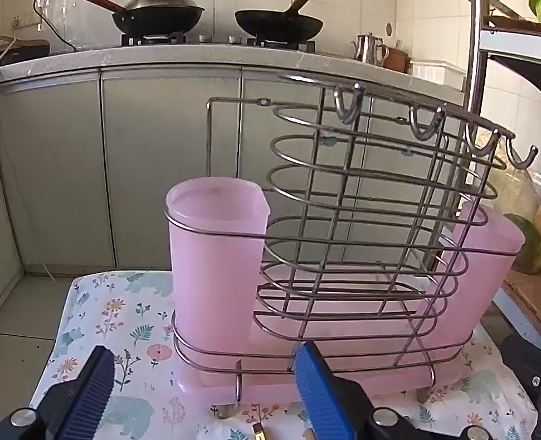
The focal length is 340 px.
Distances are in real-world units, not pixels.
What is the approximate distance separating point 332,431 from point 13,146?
1127 mm

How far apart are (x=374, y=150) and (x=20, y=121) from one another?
3.565 ft

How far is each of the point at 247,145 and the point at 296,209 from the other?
258mm

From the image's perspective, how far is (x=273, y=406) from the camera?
0.249 meters

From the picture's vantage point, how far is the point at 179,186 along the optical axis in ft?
0.665

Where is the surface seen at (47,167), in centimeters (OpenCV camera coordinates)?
(-66.5, -18.1, 87.6)

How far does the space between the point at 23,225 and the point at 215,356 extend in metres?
1.060

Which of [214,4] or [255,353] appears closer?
[255,353]

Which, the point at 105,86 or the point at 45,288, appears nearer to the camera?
the point at 105,86

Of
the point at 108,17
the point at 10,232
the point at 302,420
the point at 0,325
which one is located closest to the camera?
the point at 302,420

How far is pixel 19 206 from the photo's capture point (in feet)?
2.975

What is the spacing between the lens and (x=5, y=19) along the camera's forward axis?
1015mm

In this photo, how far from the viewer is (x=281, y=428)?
230mm

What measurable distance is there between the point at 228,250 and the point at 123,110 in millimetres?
843

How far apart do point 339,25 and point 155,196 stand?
1119 millimetres

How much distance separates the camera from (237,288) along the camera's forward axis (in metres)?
0.201

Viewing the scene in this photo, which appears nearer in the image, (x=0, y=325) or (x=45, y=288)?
(x=0, y=325)

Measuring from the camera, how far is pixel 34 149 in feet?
2.771

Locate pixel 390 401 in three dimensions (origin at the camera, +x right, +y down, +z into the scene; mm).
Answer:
(114, 155, 263)

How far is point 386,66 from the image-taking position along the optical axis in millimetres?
1222

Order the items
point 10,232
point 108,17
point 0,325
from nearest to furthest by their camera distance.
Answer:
1. point 0,325
2. point 10,232
3. point 108,17

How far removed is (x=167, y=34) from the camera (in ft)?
3.413

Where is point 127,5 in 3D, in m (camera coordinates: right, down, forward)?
(-0.436, -0.754, 0.934)
